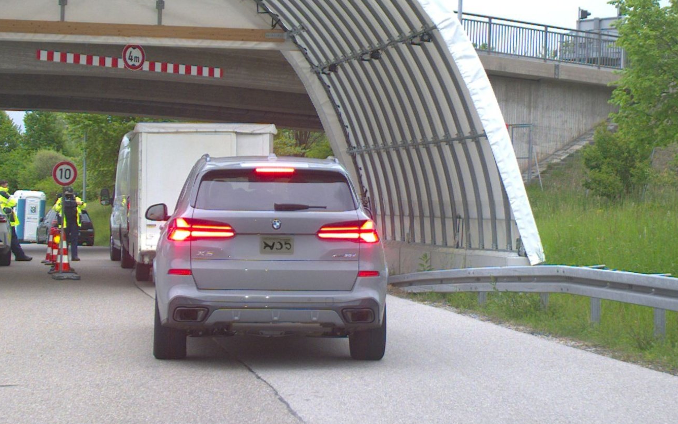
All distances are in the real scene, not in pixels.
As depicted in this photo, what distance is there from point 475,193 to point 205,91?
27.5m

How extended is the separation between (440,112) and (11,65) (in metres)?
19.4

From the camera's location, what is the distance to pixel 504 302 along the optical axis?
75.9 feet

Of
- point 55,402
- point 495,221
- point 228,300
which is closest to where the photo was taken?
point 55,402

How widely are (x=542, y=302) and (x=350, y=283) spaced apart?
7176 mm

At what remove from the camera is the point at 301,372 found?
47.2 ft

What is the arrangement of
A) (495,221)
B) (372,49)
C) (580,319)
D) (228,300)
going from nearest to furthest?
(228,300), (580,319), (495,221), (372,49)

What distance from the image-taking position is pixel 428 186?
1274 inches

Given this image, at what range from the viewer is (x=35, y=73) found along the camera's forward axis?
52.2 metres

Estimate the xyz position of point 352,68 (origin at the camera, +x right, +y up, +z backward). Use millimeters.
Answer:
(265, 2724, -33973)

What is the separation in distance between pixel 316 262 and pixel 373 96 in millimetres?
19621

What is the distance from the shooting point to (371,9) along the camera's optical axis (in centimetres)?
3015

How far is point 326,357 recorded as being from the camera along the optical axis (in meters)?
15.6

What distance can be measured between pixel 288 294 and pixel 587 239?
13581mm

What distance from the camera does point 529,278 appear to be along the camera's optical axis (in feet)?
70.4

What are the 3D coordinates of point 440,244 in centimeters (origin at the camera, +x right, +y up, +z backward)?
(177, -56, -3117)

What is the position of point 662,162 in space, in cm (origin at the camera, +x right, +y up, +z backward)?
(810, 122, -4482)

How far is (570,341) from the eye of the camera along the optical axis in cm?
1803

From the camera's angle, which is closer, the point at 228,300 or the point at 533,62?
the point at 228,300

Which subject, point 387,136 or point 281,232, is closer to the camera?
point 281,232

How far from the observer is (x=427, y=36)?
28173mm

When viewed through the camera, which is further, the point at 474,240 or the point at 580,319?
the point at 474,240

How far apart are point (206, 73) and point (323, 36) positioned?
1515cm
